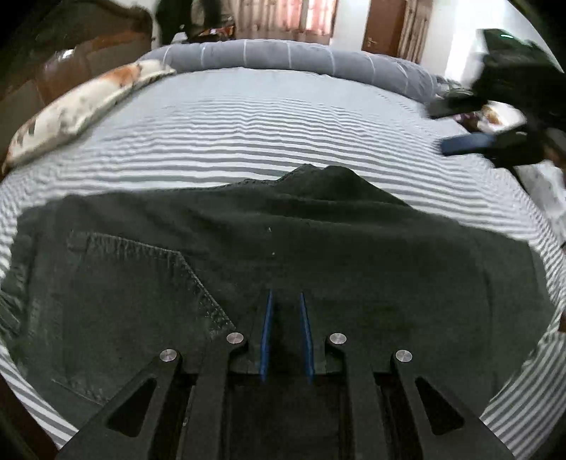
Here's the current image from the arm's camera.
### camera to the bed at 283,134 distance pls
~26.8 cm

### The bed at 283,134 and the point at 357,334: distance?
~25.6 cm

### Need depth of the point at 438,123 from the camera.
~55.8 cm

### I'm wondering how far the point at 438,123 is from the point at 414,221.
~73.0 cm

### What's the distance to the point at 357,334 from the camera position?
~10.2 cm

### For this image, determine the depth of the point at 237,206.
~14.4 cm

